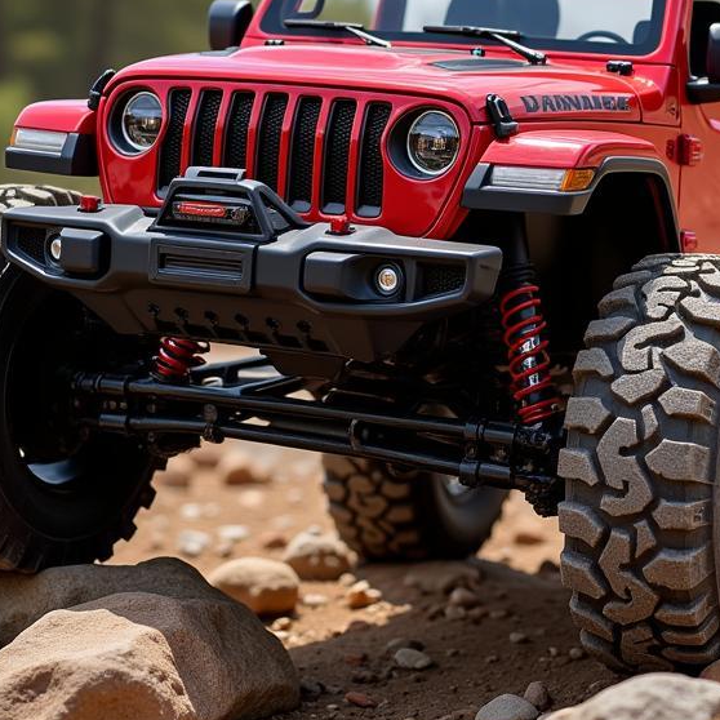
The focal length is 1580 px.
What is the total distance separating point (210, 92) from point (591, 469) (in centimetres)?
168

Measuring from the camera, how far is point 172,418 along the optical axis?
5.29 metres

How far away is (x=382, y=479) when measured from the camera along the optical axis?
7195 mm

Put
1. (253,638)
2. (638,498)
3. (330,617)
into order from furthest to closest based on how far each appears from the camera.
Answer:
(330,617) > (253,638) > (638,498)

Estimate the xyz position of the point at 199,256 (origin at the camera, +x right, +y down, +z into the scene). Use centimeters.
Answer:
(-46, -30, 457)

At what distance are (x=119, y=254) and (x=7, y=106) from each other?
74.7 ft

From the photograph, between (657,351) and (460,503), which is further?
(460,503)

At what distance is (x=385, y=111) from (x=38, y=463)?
197 centimetres

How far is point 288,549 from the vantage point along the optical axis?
7574mm

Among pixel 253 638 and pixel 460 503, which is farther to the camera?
pixel 460 503

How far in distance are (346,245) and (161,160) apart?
0.90 m

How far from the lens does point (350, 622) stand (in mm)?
6687

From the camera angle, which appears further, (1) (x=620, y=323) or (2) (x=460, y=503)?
(2) (x=460, y=503)

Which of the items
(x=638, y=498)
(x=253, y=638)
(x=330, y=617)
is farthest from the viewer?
(x=330, y=617)

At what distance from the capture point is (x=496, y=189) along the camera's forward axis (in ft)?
14.7

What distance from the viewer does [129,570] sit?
5.51 metres

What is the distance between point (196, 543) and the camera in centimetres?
789

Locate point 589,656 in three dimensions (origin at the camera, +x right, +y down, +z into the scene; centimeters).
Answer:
(79, 101, 544)

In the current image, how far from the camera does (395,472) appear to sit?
23.4ft

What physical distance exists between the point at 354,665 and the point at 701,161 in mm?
2279

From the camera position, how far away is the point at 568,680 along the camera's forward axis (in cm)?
551

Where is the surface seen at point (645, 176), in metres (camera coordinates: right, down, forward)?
(0.95, -0.61, 5.19)

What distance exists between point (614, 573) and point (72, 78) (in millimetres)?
31725
